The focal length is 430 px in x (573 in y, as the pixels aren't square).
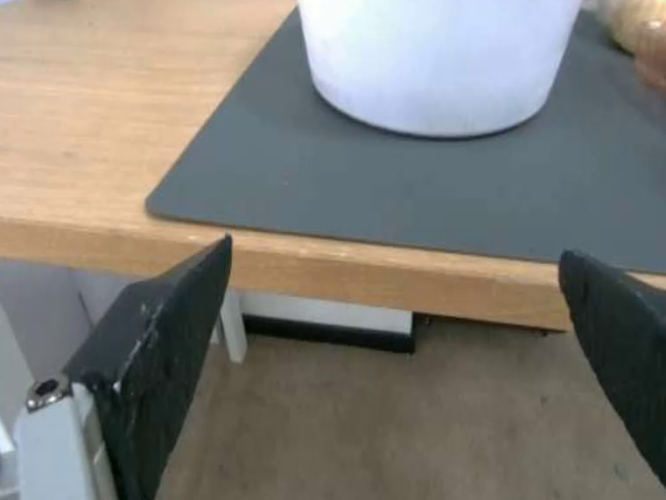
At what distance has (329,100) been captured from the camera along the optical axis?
1.040 feet

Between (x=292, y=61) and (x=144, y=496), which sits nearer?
(x=144, y=496)

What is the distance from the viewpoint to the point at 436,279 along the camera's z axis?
0.685 ft

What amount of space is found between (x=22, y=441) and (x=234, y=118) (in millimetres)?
262

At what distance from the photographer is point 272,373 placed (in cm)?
116.2

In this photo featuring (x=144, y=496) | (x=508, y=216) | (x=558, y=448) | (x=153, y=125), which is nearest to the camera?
(x=144, y=496)

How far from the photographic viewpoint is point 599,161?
0.863 ft

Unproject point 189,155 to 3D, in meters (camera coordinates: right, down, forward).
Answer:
(-0.091, -0.045, 0.281)

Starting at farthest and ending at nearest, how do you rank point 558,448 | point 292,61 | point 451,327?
point 451,327, point 558,448, point 292,61

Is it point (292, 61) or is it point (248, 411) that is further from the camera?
point (248, 411)

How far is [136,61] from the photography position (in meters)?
0.406

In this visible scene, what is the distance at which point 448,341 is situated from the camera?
1.194 m

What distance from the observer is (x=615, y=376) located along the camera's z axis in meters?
0.097

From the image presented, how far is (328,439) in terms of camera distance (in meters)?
1.024

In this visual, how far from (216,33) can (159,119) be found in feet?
0.509

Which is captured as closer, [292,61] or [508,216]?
[508,216]

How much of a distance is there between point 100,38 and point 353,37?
0.319 m

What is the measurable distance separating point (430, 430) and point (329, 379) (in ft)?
0.918

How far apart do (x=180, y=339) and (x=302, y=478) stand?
3.093 ft

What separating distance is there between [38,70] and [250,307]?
0.867m

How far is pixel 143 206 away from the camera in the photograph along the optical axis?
25.4cm

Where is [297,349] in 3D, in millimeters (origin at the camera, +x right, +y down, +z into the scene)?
(-99, 211, 1212)

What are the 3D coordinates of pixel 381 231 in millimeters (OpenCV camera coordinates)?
(26, -7, 225)
